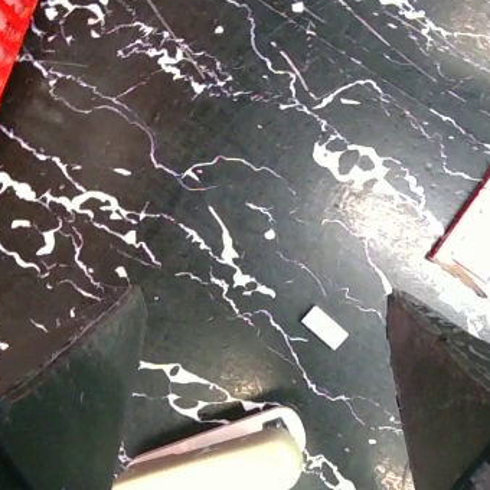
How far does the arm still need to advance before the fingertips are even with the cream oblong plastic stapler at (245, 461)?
About 0.9 centimetres.
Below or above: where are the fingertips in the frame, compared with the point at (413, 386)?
Above.
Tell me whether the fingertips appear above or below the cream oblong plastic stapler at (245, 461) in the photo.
Above.
